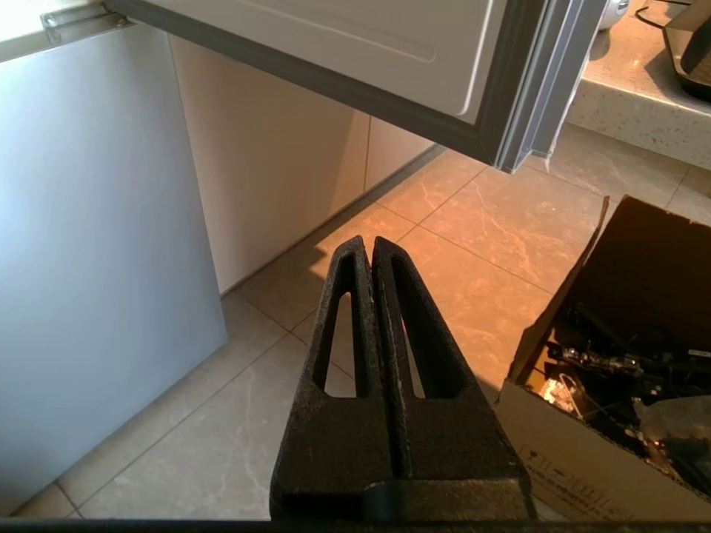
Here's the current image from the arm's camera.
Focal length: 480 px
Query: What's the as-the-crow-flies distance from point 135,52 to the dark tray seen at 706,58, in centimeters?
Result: 66.5 centimeters
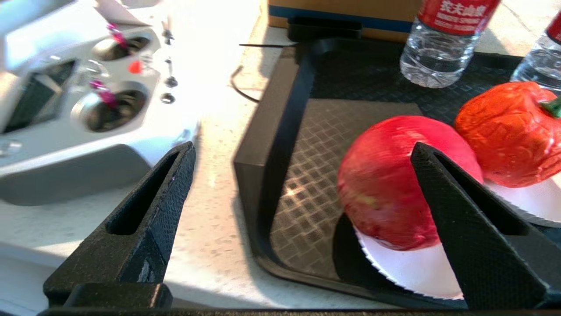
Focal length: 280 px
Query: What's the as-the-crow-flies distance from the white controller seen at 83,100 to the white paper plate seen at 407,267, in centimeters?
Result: 26.2 centimeters
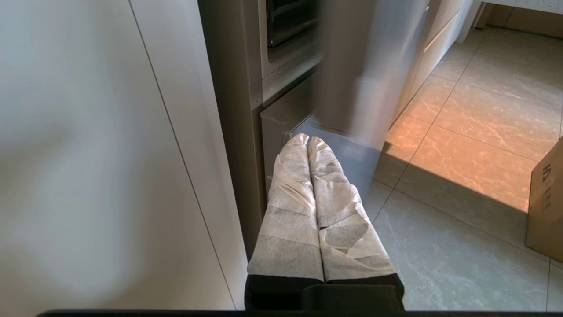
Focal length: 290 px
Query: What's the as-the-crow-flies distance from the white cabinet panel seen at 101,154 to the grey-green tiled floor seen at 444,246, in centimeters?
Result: 121.0 centimeters
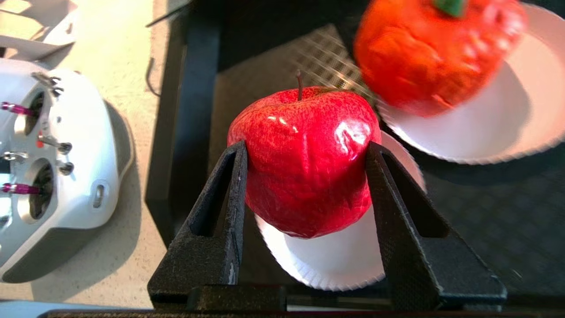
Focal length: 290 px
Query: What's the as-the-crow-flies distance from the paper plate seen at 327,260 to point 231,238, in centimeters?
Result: 11.9 centimeters
